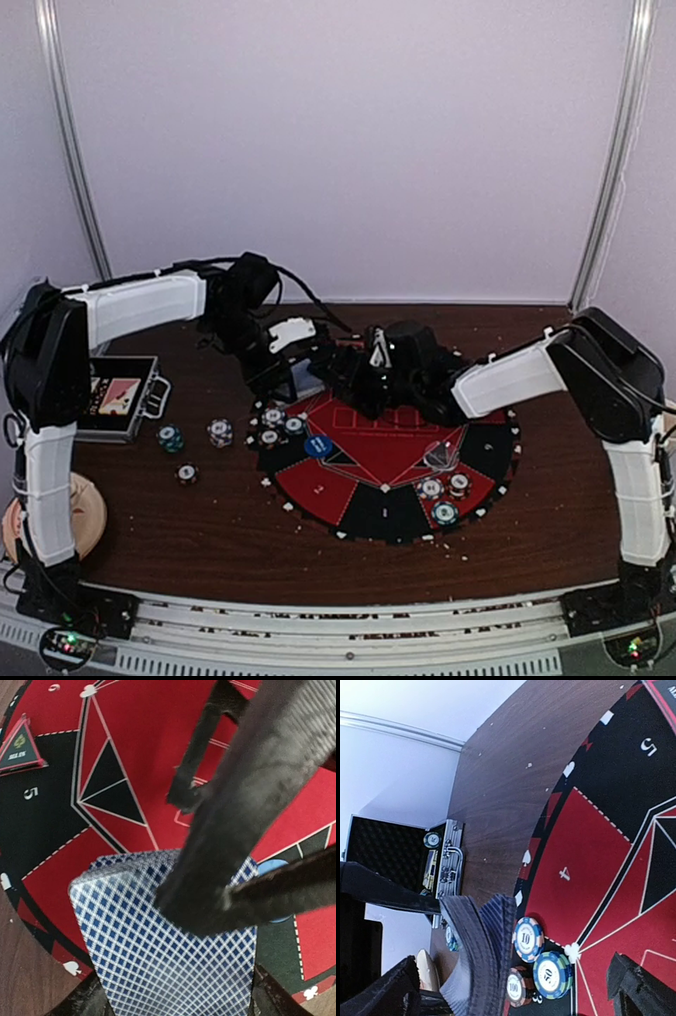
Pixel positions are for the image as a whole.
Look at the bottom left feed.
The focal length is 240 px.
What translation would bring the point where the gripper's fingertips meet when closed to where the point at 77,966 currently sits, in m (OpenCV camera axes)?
(-0.080, 0.041, 0.077)

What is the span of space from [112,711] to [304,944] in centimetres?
25.8

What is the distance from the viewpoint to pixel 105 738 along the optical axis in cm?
17.8

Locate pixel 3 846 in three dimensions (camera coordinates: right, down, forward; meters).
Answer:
(-0.148, -0.002, 0.177)

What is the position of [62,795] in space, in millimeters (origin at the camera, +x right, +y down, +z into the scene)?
(-86, -43, 177)

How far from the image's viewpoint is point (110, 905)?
2.72 inches

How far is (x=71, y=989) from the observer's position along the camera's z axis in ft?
0.56

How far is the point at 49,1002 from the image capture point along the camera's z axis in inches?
6.67

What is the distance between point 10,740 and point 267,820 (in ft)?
0.78

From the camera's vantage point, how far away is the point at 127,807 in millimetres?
174

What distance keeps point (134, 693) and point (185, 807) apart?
0.429ft

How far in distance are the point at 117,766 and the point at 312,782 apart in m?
0.16

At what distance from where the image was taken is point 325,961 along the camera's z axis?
161 mm

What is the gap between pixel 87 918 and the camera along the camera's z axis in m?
0.07

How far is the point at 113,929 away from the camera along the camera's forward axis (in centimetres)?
7.0

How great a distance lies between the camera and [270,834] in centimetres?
16.9

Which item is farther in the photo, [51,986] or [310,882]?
[51,986]

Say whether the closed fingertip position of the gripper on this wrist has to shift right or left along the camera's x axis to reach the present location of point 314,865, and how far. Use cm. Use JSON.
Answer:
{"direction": "right", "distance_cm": 2.8}

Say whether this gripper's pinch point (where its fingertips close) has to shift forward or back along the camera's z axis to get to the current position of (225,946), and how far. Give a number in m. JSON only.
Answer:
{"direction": "back", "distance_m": 0.019}

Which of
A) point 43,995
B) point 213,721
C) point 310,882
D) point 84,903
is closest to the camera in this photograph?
point 310,882

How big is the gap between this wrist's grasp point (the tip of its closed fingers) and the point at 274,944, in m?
0.11

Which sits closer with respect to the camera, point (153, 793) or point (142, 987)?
point (142, 987)

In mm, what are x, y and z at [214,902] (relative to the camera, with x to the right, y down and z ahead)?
(10, 11, 47)

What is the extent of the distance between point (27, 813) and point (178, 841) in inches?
5.17

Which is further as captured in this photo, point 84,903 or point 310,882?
point 84,903

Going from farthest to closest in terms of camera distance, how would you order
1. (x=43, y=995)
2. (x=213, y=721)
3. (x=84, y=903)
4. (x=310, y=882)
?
(x=43, y=995)
(x=213, y=721)
(x=84, y=903)
(x=310, y=882)

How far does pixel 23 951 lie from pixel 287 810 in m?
0.26
